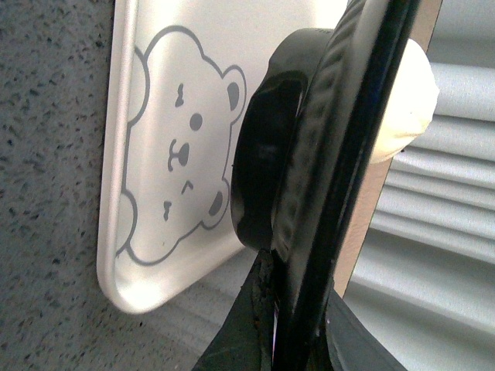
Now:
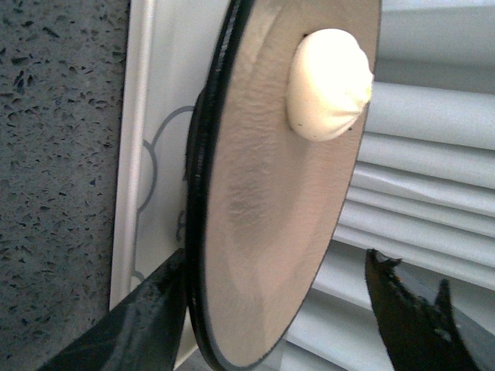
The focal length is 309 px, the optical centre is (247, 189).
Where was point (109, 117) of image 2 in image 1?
[101, 15]
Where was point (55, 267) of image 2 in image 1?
[44, 160]
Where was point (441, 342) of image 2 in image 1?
on the gripper
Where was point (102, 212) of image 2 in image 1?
[93, 116]
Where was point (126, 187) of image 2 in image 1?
[118, 87]
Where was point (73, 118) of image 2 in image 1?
[63, 3]
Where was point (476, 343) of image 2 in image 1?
on the gripper
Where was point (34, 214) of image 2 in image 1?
[23, 94]
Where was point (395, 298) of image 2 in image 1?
on the gripper
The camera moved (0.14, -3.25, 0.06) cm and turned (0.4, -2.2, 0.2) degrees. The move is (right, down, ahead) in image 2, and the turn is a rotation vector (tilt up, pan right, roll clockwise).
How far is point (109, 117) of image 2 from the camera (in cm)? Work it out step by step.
In image 1: (101, 15)
Lens distortion: small
Corrected for the turn = (101, 15) rotated by (-0.4, 2.2, -0.2) degrees = (115, 21)
Disparity in y = 21 - 117 = -96 px
Pixels from centre = 21 - 189 = -168 px
Depth = (focal length * move down - pixels from centre * move ahead) / disparity = (309 * (-3.25) - (-168) * 0.06) / (-96) = (-1004.25 - (-10.08)) / (-96) = -994.17 / (-96) = 10.4 cm
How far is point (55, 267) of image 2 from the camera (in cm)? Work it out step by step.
In image 1: (44, 160)
Lens distortion: small
Corrected for the turn = (44, 160) rotated by (-0.4, 2.2, -0.2) degrees = (61, 164)
Disparity in y = 164 - 267 = -103 px
Pixels from centre = 164 - 189 = -25 px
Depth = (focal length * move down - pixels from centre * move ahead) / disparity = (309 * (-3.25) - (-25) * 0.06) / (-103) = (-1004.25 - (-1.5)) / (-103) = -1002.75 / (-103) = 9.7 cm
